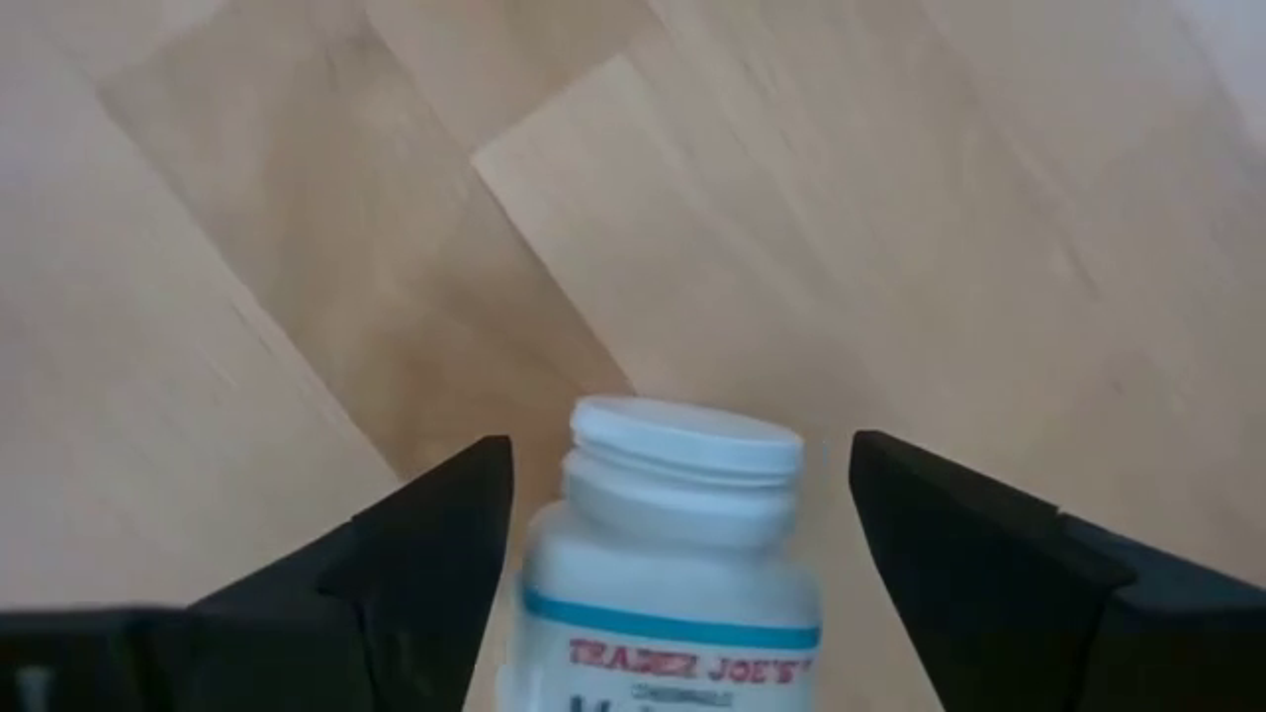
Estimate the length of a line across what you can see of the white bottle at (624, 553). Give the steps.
Physical size ≈ 4.0 cm
Endpoints: (527, 553), (786, 553)
Size in the image = 786 - 527 = 259 px
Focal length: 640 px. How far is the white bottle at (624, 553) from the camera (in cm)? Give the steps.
Distance = focal length × physical size / size in the image = 640 × 4.0 / 259 = 9.9 cm
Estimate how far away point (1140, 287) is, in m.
0.136
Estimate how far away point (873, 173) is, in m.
0.130
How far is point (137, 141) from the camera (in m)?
0.117
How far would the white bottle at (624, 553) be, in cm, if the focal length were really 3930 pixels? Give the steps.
Distance = focal length × physical size / size in the image = 3930 × 4.0 / 259 = 60.7 cm
